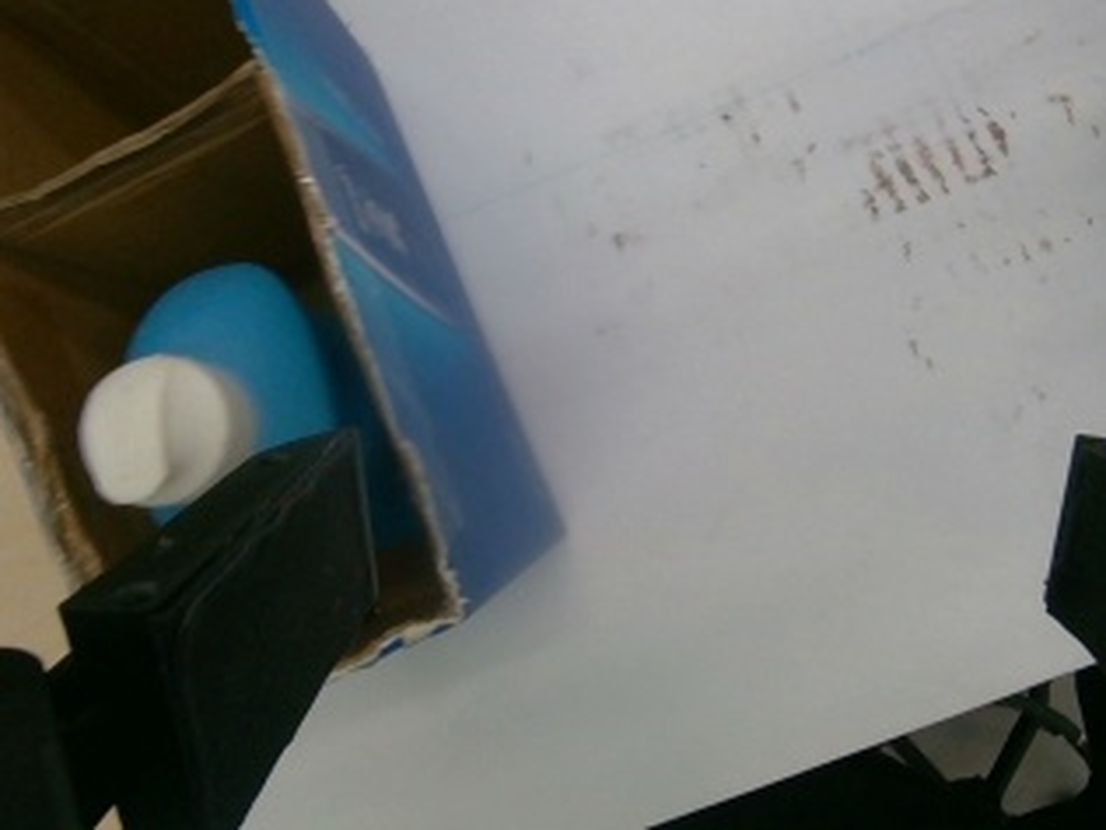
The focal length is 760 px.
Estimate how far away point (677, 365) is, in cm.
35.3
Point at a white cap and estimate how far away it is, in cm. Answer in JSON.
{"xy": [162, 425], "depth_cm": 15.5}
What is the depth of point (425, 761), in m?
0.358
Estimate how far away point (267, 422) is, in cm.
18.5
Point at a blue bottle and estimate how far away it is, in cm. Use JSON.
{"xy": [243, 362], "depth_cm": 18.8}
